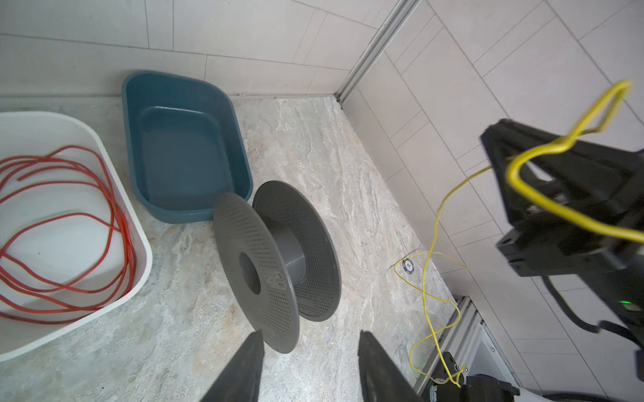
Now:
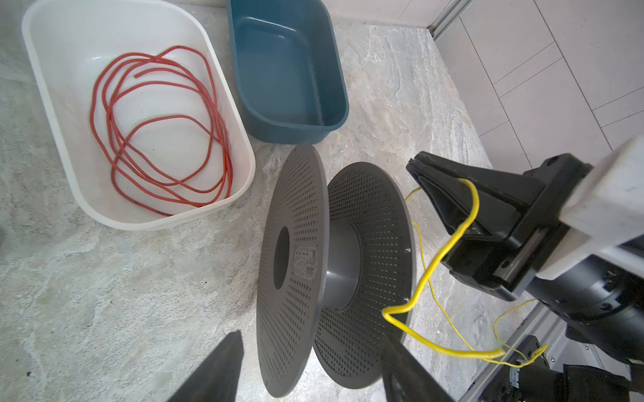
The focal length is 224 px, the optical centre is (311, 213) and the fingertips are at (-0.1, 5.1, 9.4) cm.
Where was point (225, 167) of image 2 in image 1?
[126, 257]
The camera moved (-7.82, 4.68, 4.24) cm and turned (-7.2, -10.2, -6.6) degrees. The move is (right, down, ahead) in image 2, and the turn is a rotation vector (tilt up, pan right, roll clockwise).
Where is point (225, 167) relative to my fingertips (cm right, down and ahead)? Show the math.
Match in image 1: (126, 257)
Lens distortion: small, but non-square pixels can throw off triangulation
Depth by eye ≈ 30.1 cm
Right of the camera ≈ -11.5 cm
Down from the camera ≈ -5.9 cm
Offset = (right, down, depth) - fingertips = (-11.5, -5.9, 30.1) - (-0.1, 5.1, 9.4) = (-11.4, -11.0, 20.7) cm
Would closing now pinch that exact spot? no
